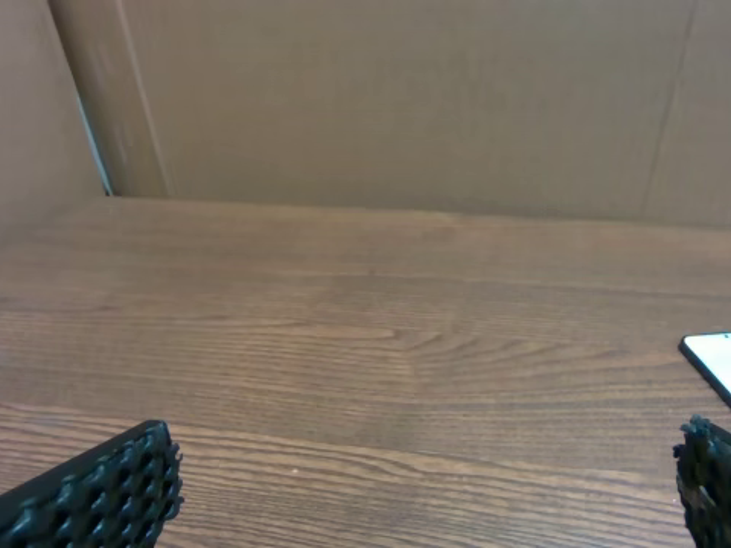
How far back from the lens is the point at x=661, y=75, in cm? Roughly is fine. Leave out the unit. 49
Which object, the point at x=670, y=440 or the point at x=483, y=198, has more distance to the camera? point at x=483, y=198
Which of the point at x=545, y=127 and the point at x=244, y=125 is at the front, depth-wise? point at x=545, y=127
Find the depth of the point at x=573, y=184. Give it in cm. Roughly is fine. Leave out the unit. 57
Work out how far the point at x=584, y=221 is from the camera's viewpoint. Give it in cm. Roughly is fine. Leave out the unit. 57
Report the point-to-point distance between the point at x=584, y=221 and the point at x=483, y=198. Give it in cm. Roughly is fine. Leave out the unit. 12
